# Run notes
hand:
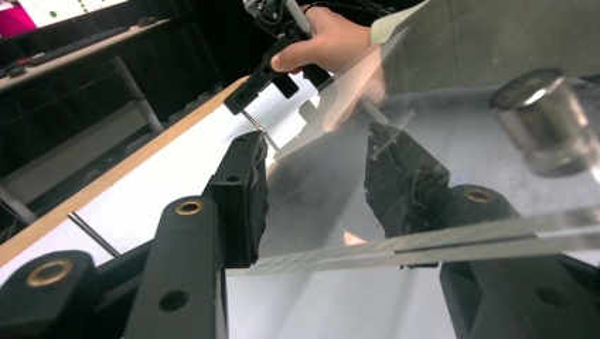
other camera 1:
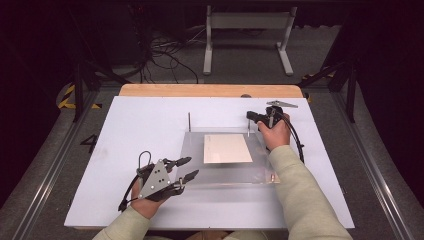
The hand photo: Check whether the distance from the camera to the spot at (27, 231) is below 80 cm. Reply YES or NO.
YES
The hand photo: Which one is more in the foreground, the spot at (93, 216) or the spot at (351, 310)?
The nearer to the camera, of the spot at (93, 216) and the spot at (351, 310), is the spot at (351, 310).
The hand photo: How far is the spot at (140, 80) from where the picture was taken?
The photo places the spot at (140, 80) at a depth of 212.0 cm.
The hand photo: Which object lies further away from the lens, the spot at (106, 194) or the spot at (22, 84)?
Between the spot at (106, 194) and the spot at (22, 84), the more distant from the lens is the spot at (22, 84).
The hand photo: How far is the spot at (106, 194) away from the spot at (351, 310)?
Measured in 3D, the distance from the spot at (106, 194) to the spot at (351, 310) is 35.5 cm.
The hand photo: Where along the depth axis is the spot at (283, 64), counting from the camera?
The photo places the spot at (283, 64) at a depth of 33.2 cm.
